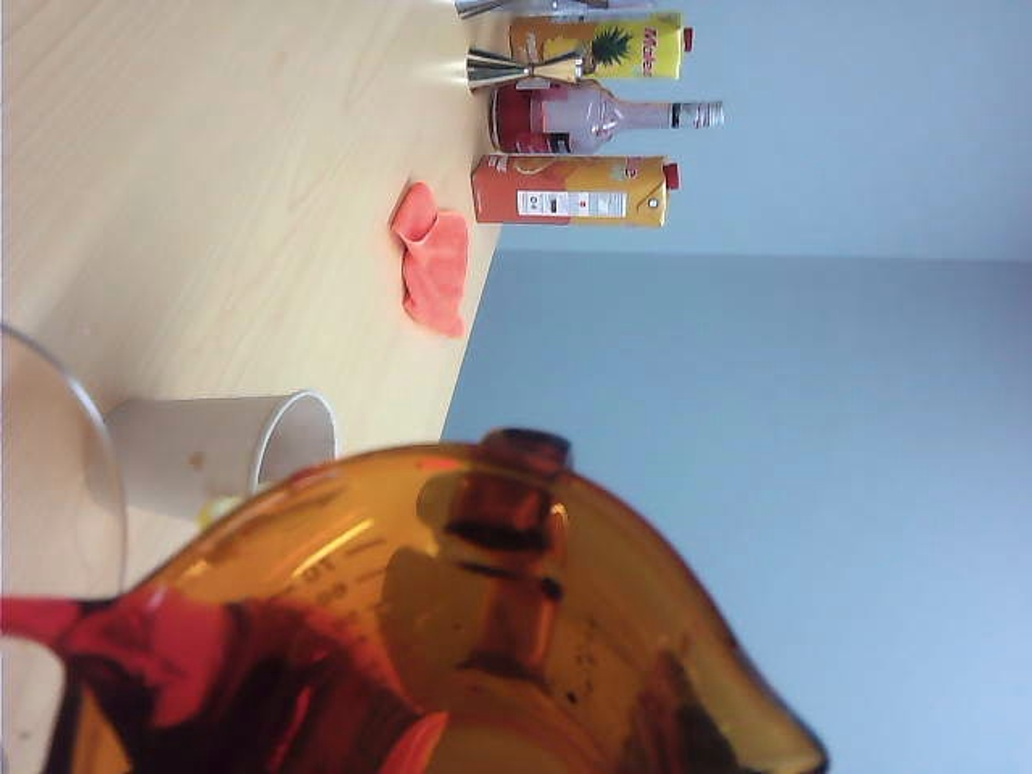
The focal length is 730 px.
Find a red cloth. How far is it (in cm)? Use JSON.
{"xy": [436, 234], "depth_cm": 72.0}
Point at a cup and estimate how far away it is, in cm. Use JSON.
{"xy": [187, 452], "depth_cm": 33.1}
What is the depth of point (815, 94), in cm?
203.5
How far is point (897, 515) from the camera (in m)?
1.787
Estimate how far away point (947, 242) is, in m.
2.312
